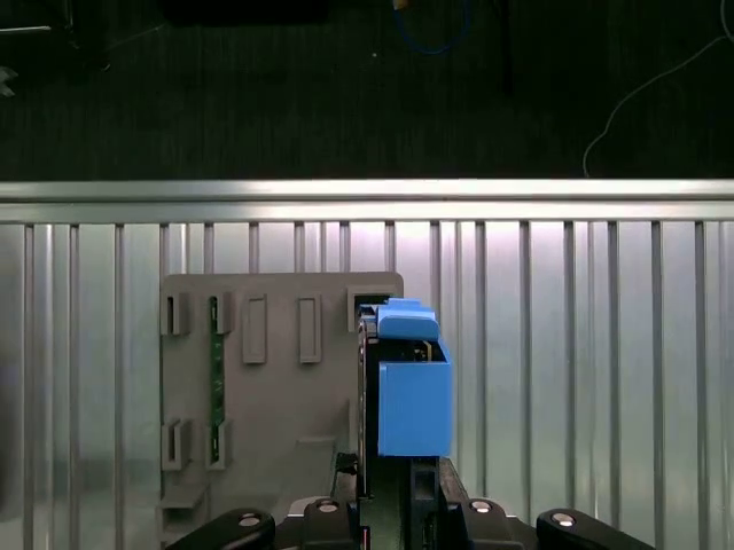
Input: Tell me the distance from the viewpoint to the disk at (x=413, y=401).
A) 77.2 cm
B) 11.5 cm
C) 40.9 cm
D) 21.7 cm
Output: B)
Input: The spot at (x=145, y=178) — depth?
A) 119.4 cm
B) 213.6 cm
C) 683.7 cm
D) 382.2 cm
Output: A)
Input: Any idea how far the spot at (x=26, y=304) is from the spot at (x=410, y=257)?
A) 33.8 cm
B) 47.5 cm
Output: A)
